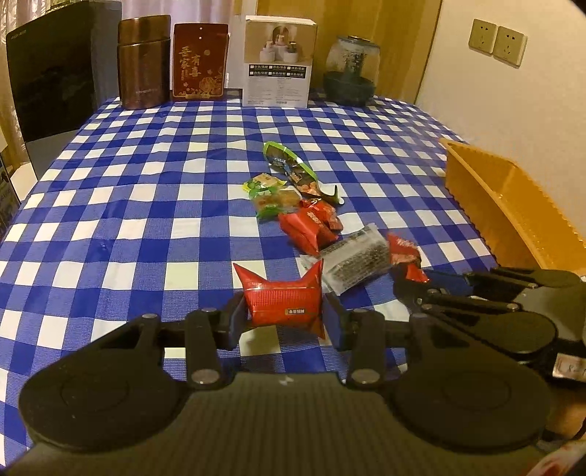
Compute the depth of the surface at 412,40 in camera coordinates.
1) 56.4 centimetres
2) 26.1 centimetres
1
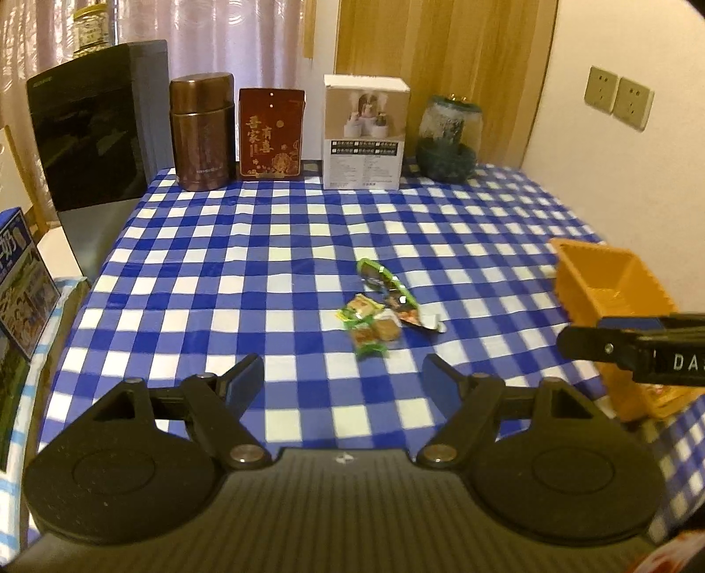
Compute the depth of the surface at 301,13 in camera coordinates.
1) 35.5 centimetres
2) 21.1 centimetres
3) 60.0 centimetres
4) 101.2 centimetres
4
